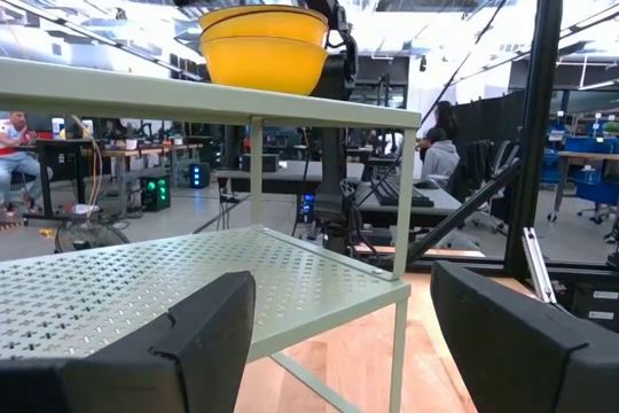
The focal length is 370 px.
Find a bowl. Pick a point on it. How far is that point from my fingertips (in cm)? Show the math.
Where the fingertips would meet: at (340, 275), depth ≈ 11.0 cm
Bowl: at (265, 63), depth ≈ 31.1 cm
Forward = object depth − fingertip depth = 31.1 − 11.0 = 20.1 cm
Right of the fingertips ≈ -4.4 cm
Down from the fingertips ≈ -14.2 cm
Distance = √(forward² + right² + down²) = √(20.1² + (-4.4)² + (-14.2)²) = 25.0 cm
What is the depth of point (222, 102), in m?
0.189
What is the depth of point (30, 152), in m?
3.664
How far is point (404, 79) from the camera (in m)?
4.147
